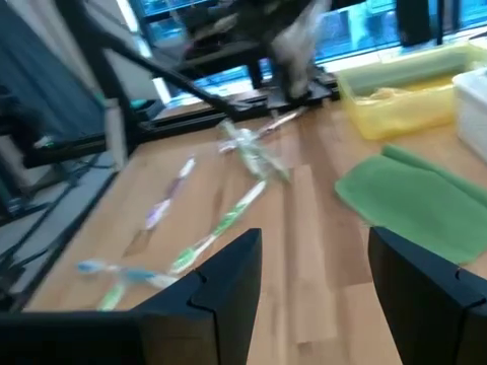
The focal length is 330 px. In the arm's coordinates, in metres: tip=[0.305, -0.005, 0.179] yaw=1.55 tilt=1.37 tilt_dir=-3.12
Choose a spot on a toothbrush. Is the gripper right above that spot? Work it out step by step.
Toothbrush: pixel (189, 254)
Going straight down, the gripper lands: below the picture
Gap right in the picture: about -0.174 m
Gap up in the picture: about 0.202 m
Picture right, in the arm's axes = (cos(yaw), sin(yaw)) = (cos(1.55), sin(1.55)) = (0.021, 1.000)
Picture up, in the arm's axes = (-sin(yaw), cos(yaw)) = (-1.000, 0.021)
Move = gap right * picture right + gap up * picture up = -0.174 * (0.021, 1.000) + 0.202 * (-1.000, 0.021) = (-0.206, -0.170) m
Target = tip + move = (0.305, -0.005) + (-0.206, -0.170) = (0.099, -0.175) m
Distance to move = sqrt((-0.206)^2 + (-0.170)^2) = 0.267 m
Lined up (within 0.02 m)? 0.267 >= 0.02, so no
